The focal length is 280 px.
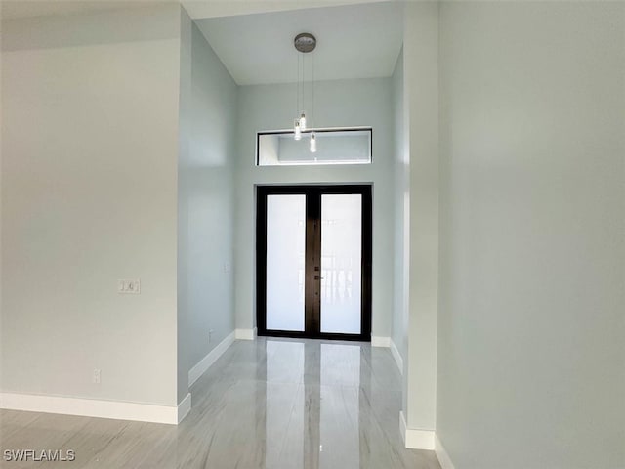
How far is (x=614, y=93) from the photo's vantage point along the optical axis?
2.39 ft

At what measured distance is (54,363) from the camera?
2422 millimetres

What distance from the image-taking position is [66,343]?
241 cm

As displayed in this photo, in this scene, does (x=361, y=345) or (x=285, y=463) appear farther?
(x=361, y=345)

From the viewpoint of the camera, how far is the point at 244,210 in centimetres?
417

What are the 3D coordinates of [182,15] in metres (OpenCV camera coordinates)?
(-1.07, -1.79, 2.30)

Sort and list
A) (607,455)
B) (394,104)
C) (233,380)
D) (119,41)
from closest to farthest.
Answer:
(607,455)
(119,41)
(233,380)
(394,104)

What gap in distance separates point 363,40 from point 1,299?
4.34 metres

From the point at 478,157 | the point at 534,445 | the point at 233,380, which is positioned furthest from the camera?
the point at 233,380

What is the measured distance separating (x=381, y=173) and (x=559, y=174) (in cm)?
309

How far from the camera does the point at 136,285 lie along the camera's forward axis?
2338 millimetres

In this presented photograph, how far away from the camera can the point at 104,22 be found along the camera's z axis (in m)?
2.39

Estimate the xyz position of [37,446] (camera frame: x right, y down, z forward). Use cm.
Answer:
(-197, 152, 202)

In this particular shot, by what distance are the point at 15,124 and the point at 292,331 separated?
152 inches

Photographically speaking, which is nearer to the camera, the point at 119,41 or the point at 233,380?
the point at 119,41

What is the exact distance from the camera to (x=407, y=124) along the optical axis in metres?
2.07

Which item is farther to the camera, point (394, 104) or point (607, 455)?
point (394, 104)

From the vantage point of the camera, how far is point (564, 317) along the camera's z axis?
0.89 meters

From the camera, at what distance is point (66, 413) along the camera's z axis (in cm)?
239

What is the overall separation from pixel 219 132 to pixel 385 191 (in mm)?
2318

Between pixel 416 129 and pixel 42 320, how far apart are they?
11.4 ft

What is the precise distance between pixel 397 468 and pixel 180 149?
281 cm

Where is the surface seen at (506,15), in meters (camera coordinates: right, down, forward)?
(0.84, -0.95, 1.21)
